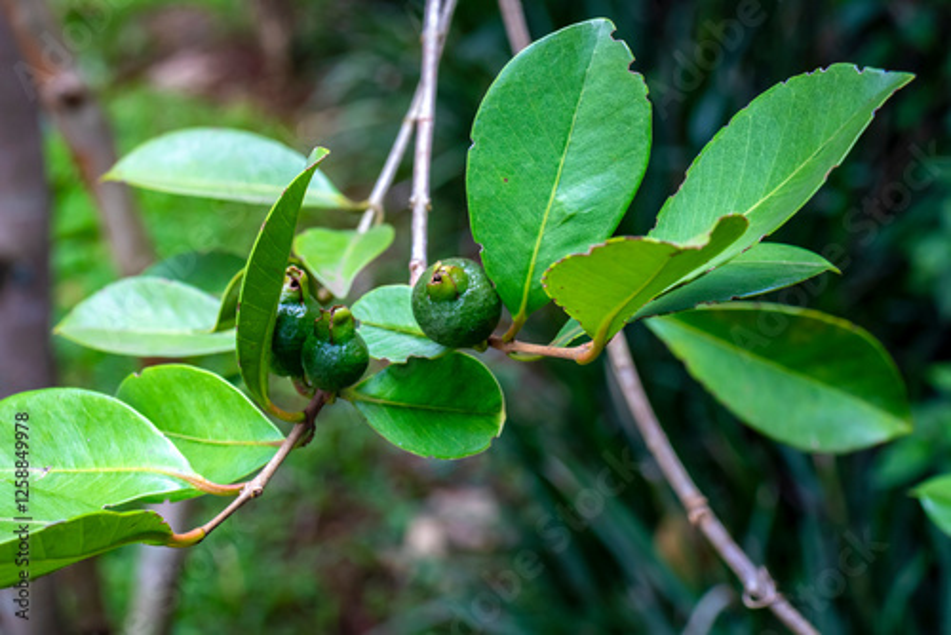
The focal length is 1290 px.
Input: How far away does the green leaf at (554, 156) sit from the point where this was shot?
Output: 27.4 centimeters
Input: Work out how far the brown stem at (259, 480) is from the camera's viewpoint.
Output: 25.4 centimeters
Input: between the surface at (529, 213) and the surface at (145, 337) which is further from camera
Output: the surface at (145, 337)
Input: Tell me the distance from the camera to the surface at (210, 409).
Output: 28.3 centimeters
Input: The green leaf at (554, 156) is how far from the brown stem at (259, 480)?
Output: 9.1 centimeters
